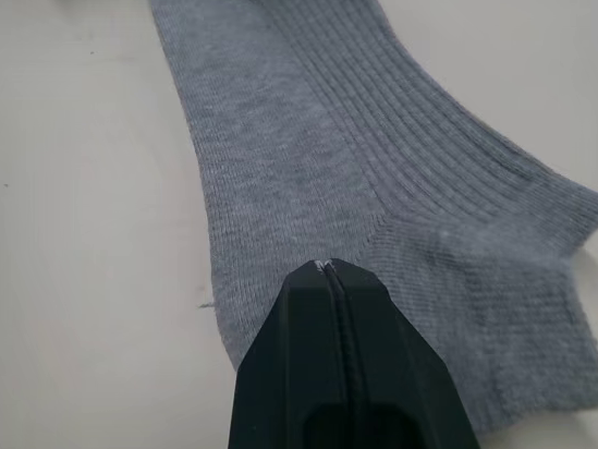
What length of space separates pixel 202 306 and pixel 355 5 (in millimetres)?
119

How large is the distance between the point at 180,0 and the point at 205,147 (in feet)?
0.248

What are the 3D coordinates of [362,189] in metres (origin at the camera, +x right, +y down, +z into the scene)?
(0.017, -0.010, 0.118)

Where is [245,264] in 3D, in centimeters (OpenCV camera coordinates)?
(-1.3, 1.0, 10.7)

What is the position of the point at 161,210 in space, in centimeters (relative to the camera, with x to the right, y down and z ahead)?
(-4.2, -0.4, 12.8)

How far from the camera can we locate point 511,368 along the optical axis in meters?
0.082

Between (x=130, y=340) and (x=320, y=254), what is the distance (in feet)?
0.176

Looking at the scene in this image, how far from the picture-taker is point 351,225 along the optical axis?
4.42 inches

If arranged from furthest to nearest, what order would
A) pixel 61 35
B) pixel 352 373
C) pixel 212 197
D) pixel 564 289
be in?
1. pixel 61 35
2. pixel 212 197
3. pixel 564 289
4. pixel 352 373

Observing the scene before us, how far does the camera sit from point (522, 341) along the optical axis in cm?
8.4

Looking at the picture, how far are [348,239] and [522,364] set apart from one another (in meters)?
0.047

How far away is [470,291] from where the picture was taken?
93 mm

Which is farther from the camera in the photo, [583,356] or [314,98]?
[314,98]

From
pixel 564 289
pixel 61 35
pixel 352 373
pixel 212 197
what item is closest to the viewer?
pixel 352 373

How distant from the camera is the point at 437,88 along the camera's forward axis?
134 mm

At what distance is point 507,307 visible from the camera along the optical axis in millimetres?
87

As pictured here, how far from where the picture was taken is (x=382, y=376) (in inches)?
2.37

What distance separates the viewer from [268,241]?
0.109 meters

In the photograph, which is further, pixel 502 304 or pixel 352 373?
pixel 502 304

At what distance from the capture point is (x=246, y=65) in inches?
5.64

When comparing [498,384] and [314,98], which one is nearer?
[498,384]

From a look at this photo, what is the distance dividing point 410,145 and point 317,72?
0.141 feet

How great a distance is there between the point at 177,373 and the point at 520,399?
7.5 centimetres
